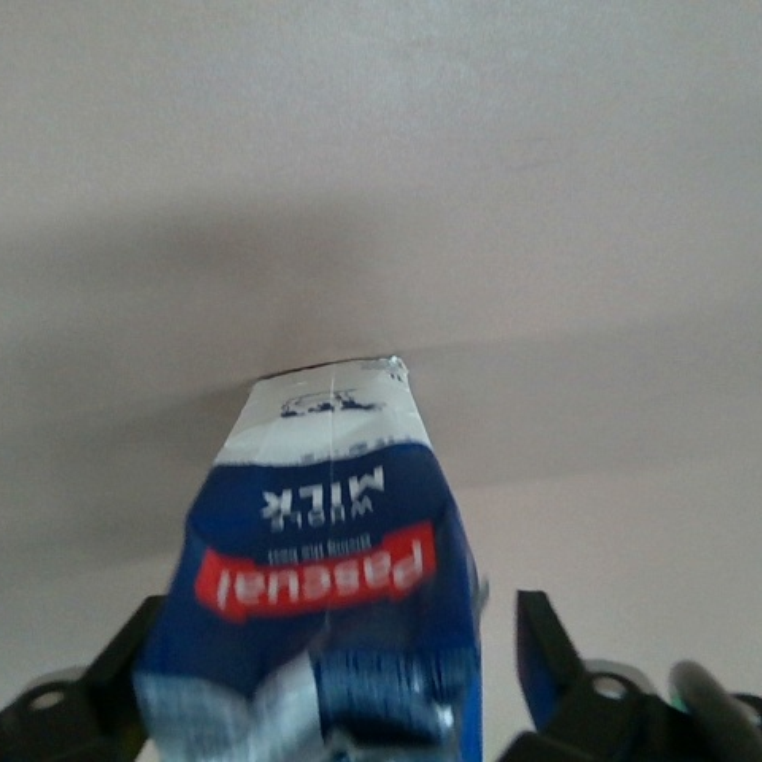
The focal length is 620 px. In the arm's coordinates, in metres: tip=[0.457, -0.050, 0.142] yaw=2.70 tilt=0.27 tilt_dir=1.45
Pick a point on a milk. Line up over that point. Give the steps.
Milk: pixel (329, 572)
Spot straight below the gripper: (336, 401)
Gap right in the picture ~ -0.005 m
Gap up in the picture ~ 0.020 m, after correcting for the viewing angle (in raw pixels, the point is below the landing spot)
Picture right, in the arm's axes = (cos(yaw), sin(yaw)) = (cos(2.70), sin(2.70)) = (-0.904, 0.427)
Picture up, in the arm's axes = (-sin(yaw), cos(yaw)) = (-0.427, -0.904)
Move = gap right * picture right + gap up * picture up = -0.005 * (-0.904, 0.427) + 0.020 * (-0.427, -0.904) = (-0.004, -0.020) m
Goal = tip + move = (0.457, -0.050) + (-0.004, -0.020) = (0.453, -0.070) m
Distance to move = sqrt((-0.004)**2 + (-0.020)**2) = 0.02040 m
Lined up to begin with (within 0.02 m)? 0.02040 >= 0.02, so no
